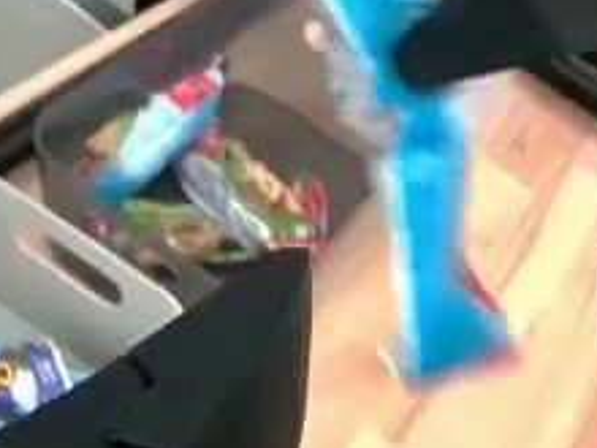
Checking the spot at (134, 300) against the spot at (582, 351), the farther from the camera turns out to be the spot at (582, 351).
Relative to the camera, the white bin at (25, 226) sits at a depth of 390 mm.
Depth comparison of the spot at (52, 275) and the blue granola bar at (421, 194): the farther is the spot at (52, 275).
